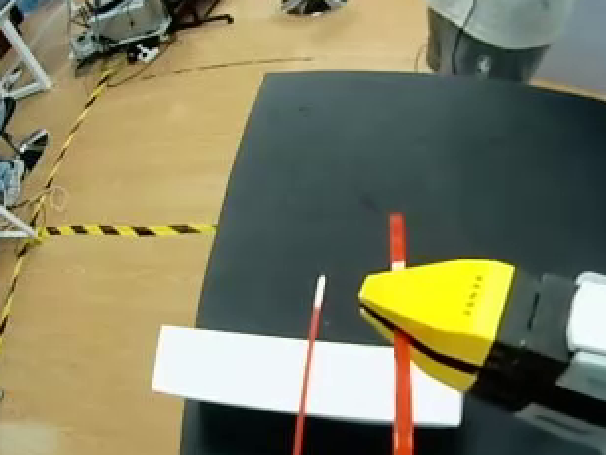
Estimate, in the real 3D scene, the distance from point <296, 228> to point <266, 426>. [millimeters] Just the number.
241
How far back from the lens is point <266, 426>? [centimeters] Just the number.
42.2
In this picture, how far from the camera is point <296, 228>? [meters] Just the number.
0.530
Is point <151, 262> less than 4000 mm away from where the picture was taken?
Yes
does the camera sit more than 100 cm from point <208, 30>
Yes
